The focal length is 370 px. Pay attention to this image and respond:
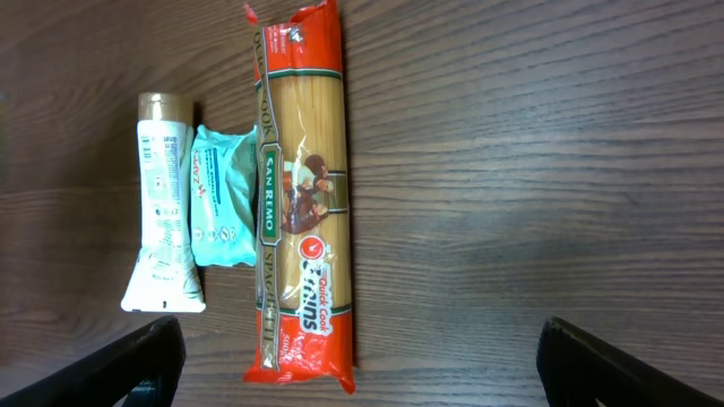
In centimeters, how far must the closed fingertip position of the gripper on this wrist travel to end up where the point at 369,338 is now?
21.8

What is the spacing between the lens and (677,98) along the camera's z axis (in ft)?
0.712

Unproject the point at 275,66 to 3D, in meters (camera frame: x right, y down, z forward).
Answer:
(-0.063, -0.102, 0.276)

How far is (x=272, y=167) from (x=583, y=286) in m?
0.233

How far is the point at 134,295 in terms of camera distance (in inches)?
13.86

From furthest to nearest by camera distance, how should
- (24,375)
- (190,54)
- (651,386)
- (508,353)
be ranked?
(24,375), (190,54), (508,353), (651,386)

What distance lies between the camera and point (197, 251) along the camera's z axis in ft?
1.135

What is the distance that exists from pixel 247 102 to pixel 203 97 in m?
0.057

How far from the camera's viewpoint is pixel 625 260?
0.229m

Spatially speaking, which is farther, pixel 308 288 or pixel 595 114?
pixel 308 288

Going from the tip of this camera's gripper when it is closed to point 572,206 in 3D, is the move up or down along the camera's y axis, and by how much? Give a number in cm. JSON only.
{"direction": "up", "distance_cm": 3.2}

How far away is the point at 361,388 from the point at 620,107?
0.912 ft

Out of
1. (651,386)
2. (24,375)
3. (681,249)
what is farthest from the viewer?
(24,375)

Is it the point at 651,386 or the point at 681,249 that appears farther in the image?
the point at 681,249

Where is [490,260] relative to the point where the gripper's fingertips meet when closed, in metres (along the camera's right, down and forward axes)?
(0.094, 0.007, 0.166)

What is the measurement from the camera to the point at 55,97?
0.467 m

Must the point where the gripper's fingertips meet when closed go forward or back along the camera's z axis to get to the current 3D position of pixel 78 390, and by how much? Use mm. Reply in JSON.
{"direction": "back", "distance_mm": 33}

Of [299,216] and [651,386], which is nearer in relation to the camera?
[651,386]

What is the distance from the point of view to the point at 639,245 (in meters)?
0.225

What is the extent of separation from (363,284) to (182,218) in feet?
0.591

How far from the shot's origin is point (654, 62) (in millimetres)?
221

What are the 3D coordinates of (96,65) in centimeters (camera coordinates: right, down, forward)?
(-31.3, -16.3, 43.3)

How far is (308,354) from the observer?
27.8cm

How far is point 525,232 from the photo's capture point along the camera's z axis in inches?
9.89

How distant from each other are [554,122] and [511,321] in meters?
0.139

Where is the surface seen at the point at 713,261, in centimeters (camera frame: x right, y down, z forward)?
(20.6, 3.5, 21.2)

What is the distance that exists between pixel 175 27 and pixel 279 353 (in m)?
0.341
